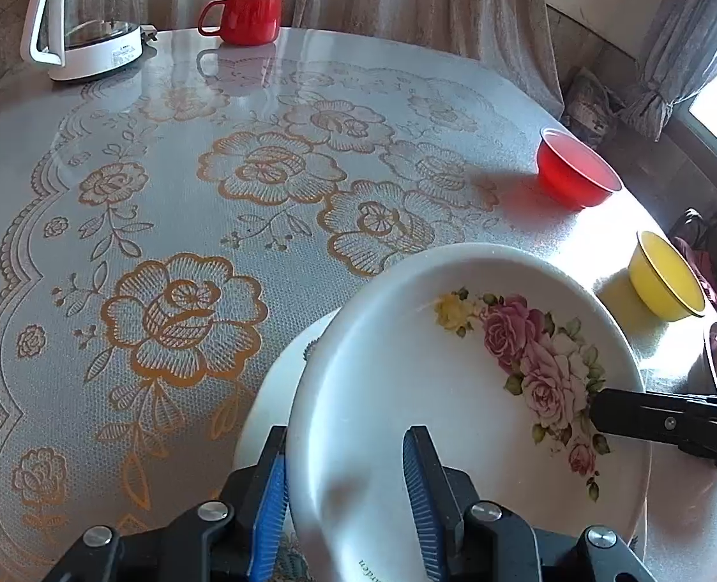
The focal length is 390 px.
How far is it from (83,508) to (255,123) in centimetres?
33.0

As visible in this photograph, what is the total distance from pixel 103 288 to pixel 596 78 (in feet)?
9.190

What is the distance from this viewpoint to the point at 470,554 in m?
0.065

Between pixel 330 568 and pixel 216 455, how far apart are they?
0.290 ft

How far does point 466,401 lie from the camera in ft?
0.469

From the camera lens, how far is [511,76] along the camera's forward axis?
1569 mm

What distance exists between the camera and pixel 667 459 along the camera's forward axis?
0.691 feet

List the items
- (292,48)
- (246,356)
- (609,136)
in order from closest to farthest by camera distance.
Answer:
(246,356)
(292,48)
(609,136)

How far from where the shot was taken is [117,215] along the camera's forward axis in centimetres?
22.8

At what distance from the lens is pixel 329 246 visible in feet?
0.826

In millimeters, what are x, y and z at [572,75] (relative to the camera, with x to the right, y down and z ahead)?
(1458, -1520, 2112)

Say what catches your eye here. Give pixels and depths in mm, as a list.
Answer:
- rose plate (454, 398): 141 mm

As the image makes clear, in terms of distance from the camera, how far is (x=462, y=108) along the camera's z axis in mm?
488

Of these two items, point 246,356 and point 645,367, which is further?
point 645,367

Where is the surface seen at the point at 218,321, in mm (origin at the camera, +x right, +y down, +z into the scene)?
(-73, 15, 197)

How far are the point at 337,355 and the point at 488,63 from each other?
1.831 m

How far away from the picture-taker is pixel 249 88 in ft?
1.257

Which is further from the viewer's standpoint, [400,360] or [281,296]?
[281,296]
